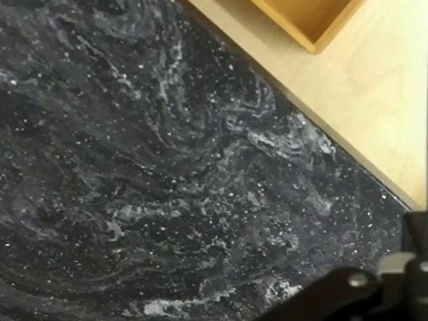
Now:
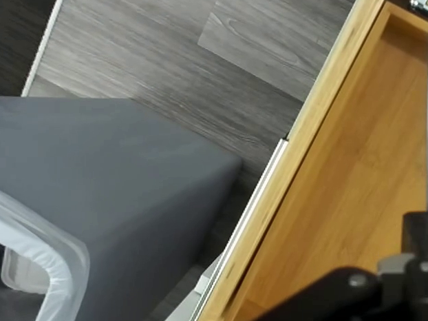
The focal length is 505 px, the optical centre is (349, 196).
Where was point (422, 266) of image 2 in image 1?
on the gripper
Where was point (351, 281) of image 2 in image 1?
on the gripper
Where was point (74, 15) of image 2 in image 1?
out of view
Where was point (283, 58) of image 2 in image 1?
out of view
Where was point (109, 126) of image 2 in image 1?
out of view
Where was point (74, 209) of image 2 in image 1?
out of view
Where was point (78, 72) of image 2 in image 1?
out of view
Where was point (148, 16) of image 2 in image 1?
out of view
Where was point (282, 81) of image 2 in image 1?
out of view
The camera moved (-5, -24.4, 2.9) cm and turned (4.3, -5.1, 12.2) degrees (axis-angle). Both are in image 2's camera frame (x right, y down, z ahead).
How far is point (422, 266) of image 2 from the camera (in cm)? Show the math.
Same point in image 1: it moves with the camera, so can't triangulate
Depth ≈ 12.8 cm
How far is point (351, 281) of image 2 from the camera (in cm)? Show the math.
Same point in image 1: it moves with the camera, so can't triangulate
Depth ≈ 11.8 cm
